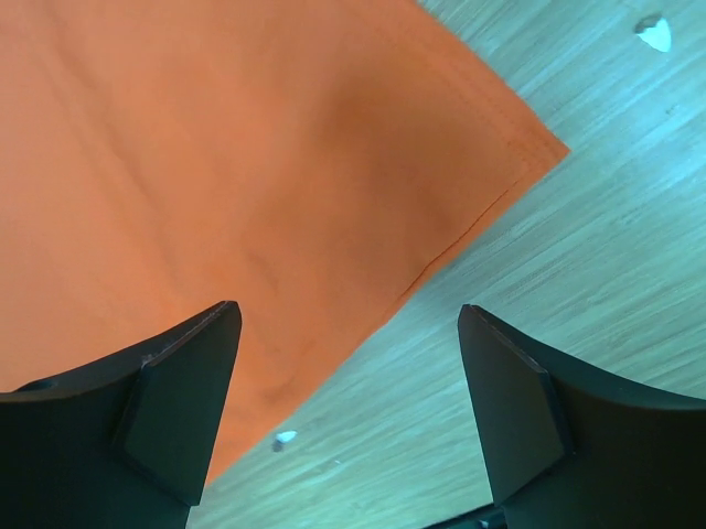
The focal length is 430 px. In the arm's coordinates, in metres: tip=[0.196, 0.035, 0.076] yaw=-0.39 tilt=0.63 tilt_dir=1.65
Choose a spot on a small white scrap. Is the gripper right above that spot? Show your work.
Small white scrap: pixel (653, 30)
Going straight down, the gripper lands at: (393, 257)
Offset right in the picture ≈ 0.093 m
Offset up in the picture ≈ 0.097 m
Picture right, in the arm's axes = (cos(yaw), sin(yaw)) = (cos(-0.39), sin(-0.39)) = (0.925, -0.380)
Picture up, in the arm's axes = (-sin(yaw), cos(yaw)) = (0.380, 0.925)
Move = offset right × picture right + offset up × picture up = 0.093 × (0.925, -0.380) + 0.097 × (0.380, 0.925) = (0.123, 0.054) m
Goal = tip + move = (0.196, 0.035) + (0.123, 0.054) = (0.319, 0.089) m
Distance to move = √(0.123² + 0.054²) = 0.134 m
Lined up (within 0.02 m)? 0.134 ≥ 0.02, so no
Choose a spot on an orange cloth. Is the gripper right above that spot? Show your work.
Orange cloth: pixel (290, 159)
Going straight down, the gripper lands at: (393, 257)
Offset right in the picture ≈ -0.054 m
Offset up in the picture ≈ 0.046 m
Picture right, in the arm's axes = (cos(yaw), sin(yaw)) = (cos(-0.39), sin(-0.39)) = (0.925, -0.380)
Picture up, in the arm's axes = (-sin(yaw), cos(yaw)) = (0.380, 0.925)
Move = offset right × picture right + offset up × picture up = -0.054 × (0.925, -0.380) + 0.046 × (0.380, 0.925) = (-0.032, 0.063) m
Goal = tip + move = (0.196, 0.035) + (-0.032, 0.063) = (0.164, 0.098) m
Distance to move = √((-0.032)² + 0.063²) = 0.071 m
Lined up (within 0.02 m)? 0.071 ≥ 0.02, so no
